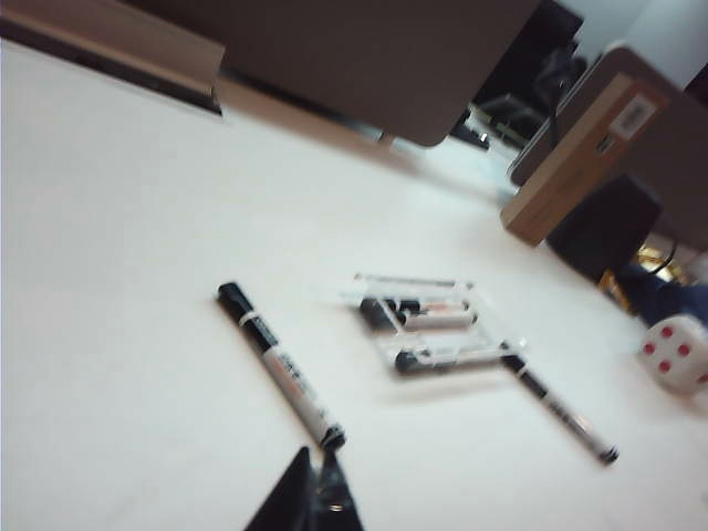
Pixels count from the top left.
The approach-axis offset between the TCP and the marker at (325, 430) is 6.3 inches.
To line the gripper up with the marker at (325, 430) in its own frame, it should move 0.6 inches left and 6.4 inches down.
